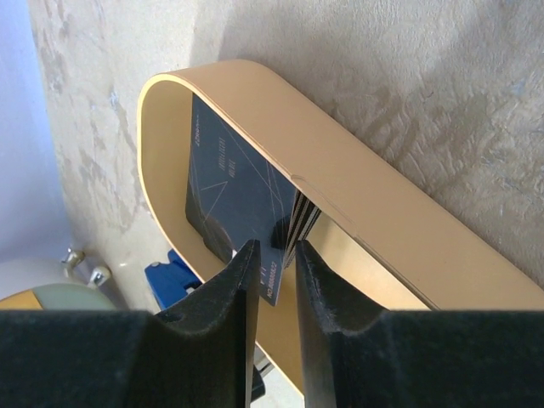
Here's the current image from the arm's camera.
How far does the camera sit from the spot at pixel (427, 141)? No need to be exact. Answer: Roughly 5 in from the viewpoint.
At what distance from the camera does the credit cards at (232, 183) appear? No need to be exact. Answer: It's roughly 6 in from the lens.
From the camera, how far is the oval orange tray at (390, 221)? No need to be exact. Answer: About 4 in from the camera.
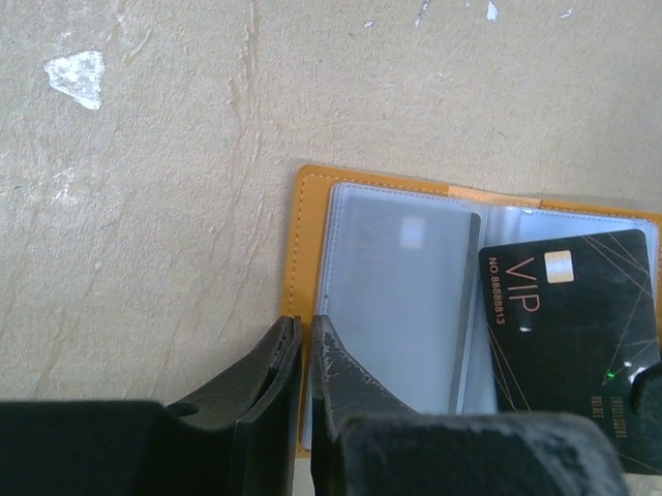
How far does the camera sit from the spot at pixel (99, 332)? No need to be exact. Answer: Roughly 5 in from the viewpoint.
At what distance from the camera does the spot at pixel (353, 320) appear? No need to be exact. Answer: It's roughly 6 in from the lens.
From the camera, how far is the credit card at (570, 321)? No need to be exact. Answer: About 6 in from the camera.
